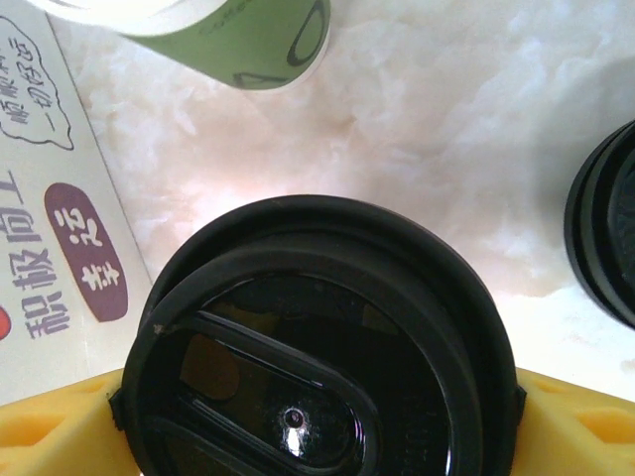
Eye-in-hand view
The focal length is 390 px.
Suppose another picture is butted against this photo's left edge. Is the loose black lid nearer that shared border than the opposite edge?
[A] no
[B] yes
[A]
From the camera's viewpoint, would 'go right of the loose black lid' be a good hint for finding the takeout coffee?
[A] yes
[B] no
[B]
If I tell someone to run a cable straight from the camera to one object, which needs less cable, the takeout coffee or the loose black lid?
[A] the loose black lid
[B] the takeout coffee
[B]
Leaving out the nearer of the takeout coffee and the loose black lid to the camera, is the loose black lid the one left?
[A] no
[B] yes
[B]
